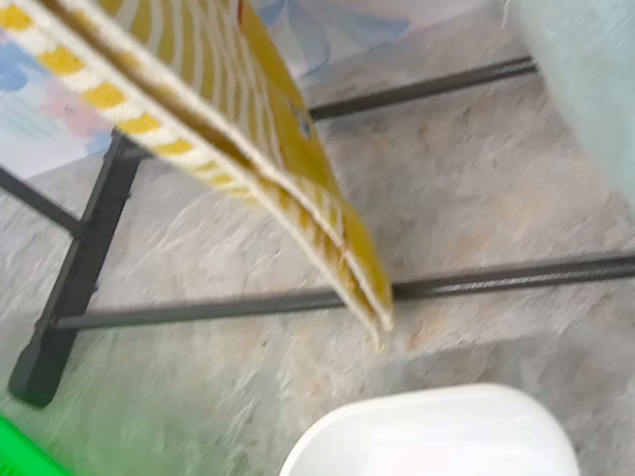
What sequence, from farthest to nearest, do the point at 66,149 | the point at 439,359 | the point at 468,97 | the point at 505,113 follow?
the point at 66,149 → the point at 468,97 → the point at 505,113 → the point at 439,359

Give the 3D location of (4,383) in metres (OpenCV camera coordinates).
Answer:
(-0.280, 0.130, 0.598)

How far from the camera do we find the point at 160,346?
518 millimetres

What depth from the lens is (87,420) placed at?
0.52 meters

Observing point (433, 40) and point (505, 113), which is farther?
point (433, 40)

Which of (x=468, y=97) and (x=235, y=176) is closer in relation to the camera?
(x=235, y=176)

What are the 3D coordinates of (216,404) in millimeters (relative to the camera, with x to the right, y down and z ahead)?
(-72, 120, 455)

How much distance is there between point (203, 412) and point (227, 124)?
289 mm

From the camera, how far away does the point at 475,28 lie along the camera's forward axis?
53.1 centimetres

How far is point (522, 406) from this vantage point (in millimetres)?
273

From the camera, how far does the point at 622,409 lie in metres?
0.29

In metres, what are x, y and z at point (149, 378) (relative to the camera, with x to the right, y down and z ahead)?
(-0.132, 0.111, 0.505)

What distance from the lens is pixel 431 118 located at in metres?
0.50

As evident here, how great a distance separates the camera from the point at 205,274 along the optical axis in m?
0.54

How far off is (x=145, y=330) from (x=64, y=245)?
18.8 cm

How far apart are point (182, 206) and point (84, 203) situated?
5.95 inches

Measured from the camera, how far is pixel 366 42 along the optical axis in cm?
60.6

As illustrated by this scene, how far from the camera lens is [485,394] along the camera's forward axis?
10.96 inches

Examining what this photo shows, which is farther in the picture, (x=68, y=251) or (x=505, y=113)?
(x=68, y=251)

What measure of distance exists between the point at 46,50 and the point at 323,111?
371 millimetres

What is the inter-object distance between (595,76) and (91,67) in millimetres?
174

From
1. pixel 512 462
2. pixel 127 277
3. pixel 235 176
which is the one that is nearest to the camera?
pixel 235 176

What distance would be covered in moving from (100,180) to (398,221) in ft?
1.12
